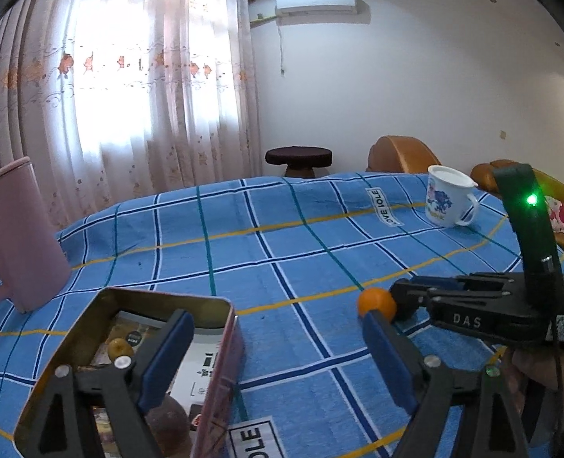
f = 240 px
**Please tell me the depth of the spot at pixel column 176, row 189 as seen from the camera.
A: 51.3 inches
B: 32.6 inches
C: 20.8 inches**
A

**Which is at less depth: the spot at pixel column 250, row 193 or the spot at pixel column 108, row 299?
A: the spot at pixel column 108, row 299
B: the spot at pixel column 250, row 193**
A

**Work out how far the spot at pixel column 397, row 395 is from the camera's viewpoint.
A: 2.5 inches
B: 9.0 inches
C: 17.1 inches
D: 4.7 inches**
A

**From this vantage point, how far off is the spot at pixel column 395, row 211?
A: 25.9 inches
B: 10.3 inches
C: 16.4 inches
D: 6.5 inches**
C

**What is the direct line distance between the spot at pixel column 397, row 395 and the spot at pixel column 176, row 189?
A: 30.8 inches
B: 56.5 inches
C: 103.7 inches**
B

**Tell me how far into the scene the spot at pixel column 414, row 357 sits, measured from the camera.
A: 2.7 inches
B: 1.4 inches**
A

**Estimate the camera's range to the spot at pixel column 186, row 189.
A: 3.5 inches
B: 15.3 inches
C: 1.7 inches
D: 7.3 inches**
B

